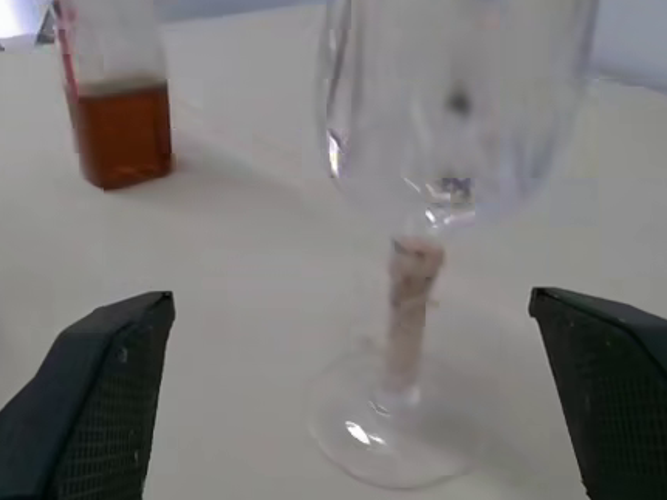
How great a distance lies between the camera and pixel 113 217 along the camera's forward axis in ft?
1.193

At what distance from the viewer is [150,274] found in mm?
310

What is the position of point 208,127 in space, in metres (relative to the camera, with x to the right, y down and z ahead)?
(-0.101, -0.098, 0.485)

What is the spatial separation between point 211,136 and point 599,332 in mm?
417

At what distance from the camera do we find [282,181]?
1.340 ft

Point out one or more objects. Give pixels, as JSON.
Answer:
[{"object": "glass", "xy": [465, 51]}]

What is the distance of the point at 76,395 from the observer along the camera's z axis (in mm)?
64

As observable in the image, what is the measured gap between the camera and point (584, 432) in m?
0.087

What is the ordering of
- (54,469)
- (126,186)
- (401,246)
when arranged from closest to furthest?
(54,469) → (401,246) → (126,186)

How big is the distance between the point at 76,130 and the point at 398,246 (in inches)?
10.59

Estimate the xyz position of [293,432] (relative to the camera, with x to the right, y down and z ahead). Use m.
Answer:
(-0.015, 0.068, 0.225)

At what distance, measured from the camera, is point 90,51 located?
0.341 metres

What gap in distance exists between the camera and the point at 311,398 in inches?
9.41

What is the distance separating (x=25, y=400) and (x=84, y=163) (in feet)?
1.154

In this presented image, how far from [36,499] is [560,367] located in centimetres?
7.5

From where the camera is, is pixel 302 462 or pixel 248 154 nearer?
pixel 302 462

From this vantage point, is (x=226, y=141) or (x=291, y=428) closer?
(x=291, y=428)

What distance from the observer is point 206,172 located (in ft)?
1.372
